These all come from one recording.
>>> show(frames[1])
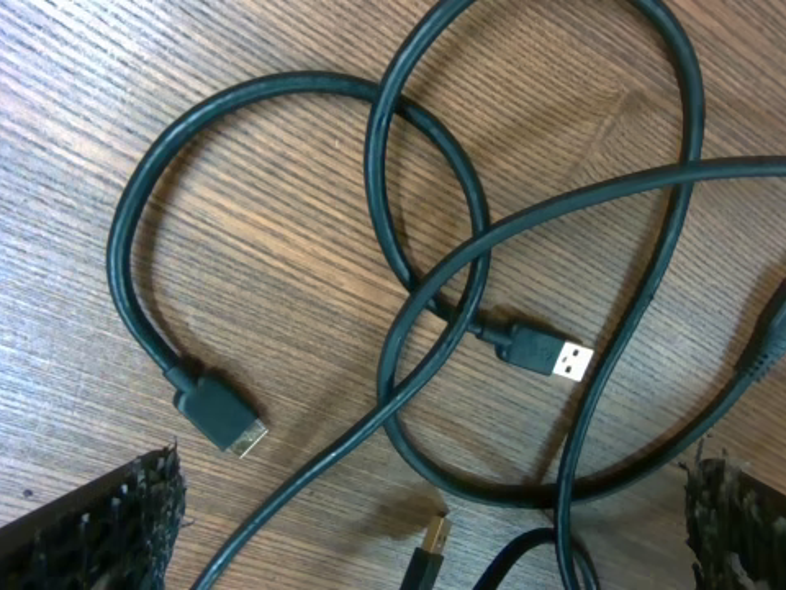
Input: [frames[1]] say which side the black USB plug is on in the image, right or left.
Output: left
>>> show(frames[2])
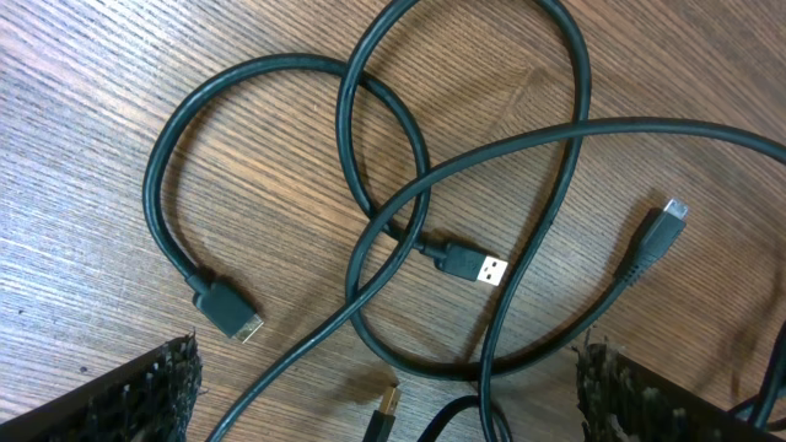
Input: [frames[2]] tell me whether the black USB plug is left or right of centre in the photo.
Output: left
